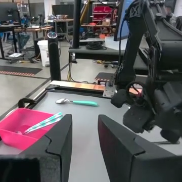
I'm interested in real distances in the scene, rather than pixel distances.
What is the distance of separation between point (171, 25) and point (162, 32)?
0.04 metres

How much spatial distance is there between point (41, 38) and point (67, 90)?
187.67 inches

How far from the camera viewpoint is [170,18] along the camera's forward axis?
1.307 ft

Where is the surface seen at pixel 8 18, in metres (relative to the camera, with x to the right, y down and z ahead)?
(-2.205, -1.952, 4.147)

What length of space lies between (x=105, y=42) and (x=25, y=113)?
85.3 cm

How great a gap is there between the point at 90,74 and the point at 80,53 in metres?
2.36

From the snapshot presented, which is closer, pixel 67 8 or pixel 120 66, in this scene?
pixel 120 66

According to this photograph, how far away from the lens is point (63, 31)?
21.070 feet

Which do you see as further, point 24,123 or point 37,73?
point 37,73

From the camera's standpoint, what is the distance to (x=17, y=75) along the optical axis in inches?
136.94

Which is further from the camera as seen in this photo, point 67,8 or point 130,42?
point 67,8

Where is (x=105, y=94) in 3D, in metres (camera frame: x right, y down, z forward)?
(0.063, 0.016, 0.800)

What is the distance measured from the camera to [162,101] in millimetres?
320

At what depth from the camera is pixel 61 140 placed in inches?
2.63

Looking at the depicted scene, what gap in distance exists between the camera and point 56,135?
0.07 m

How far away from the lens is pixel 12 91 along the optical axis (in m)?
2.78

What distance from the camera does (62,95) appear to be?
798 millimetres
